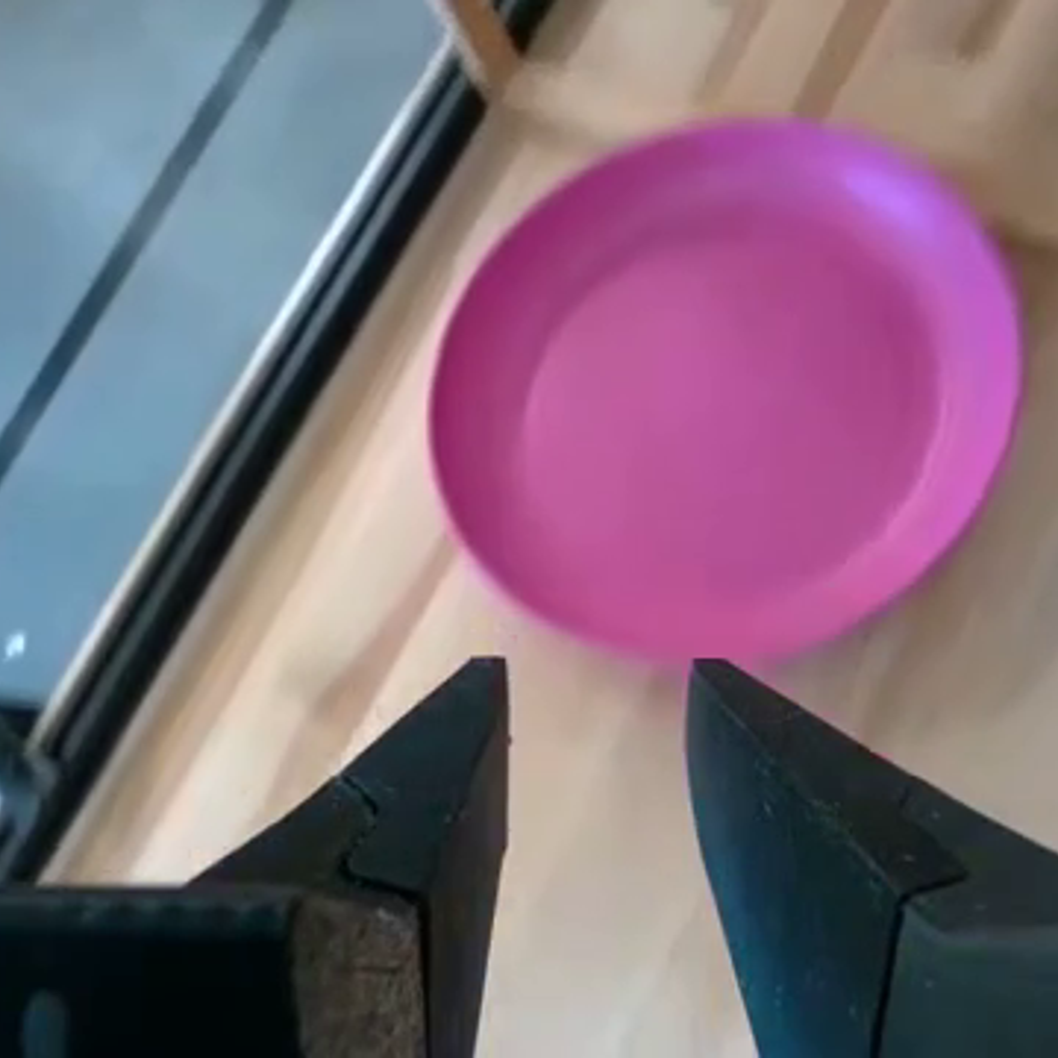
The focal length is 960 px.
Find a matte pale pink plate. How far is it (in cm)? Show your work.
Location: (730, 380)
Edge pixels: (433, 389), (1018, 389)
Size in the image = 1018 - 433 = 585 px
Physical size ≈ 19.3 cm
Depth = focal length × physical size / size in the image = 960 × 19.3 / 585 = 31.7 cm
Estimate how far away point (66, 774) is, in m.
0.376
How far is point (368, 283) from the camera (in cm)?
40.2
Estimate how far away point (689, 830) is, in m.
0.300
